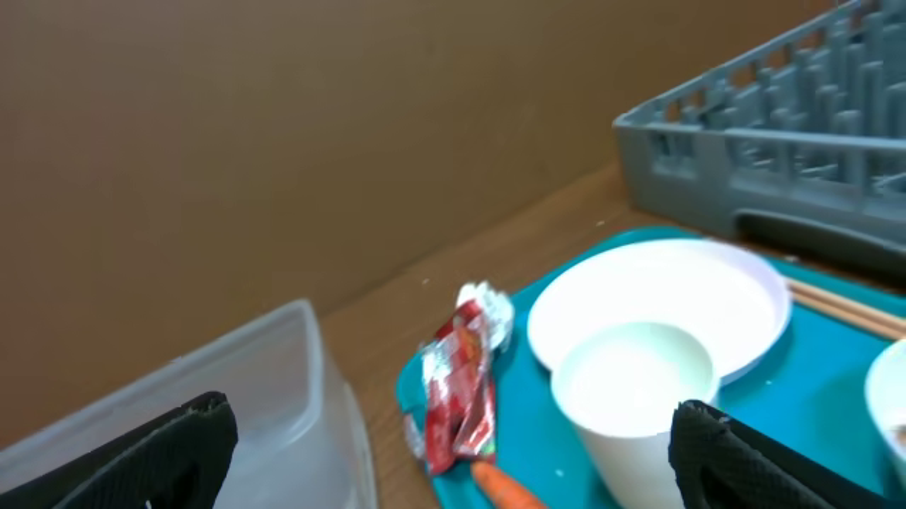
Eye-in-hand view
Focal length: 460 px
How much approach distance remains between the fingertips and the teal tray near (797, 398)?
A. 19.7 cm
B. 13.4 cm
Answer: B
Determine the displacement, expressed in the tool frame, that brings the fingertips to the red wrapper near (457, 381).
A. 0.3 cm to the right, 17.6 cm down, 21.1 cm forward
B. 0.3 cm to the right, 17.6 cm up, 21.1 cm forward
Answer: A
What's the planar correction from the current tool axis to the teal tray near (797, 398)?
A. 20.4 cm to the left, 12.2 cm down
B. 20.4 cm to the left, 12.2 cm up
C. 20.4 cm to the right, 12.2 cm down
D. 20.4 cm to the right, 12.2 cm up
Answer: C
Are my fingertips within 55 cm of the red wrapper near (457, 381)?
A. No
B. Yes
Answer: B
